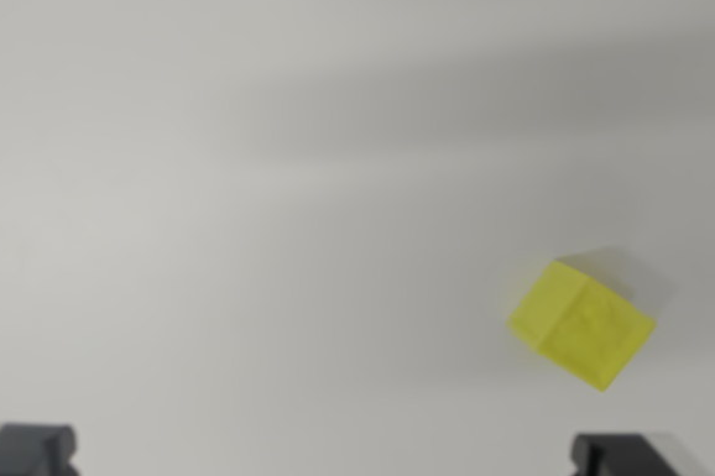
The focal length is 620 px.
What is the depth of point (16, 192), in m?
0.399
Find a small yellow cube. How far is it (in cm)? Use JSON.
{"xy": [573, 320], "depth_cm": 37.6}
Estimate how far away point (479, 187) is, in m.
0.407
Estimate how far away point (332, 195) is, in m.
0.405
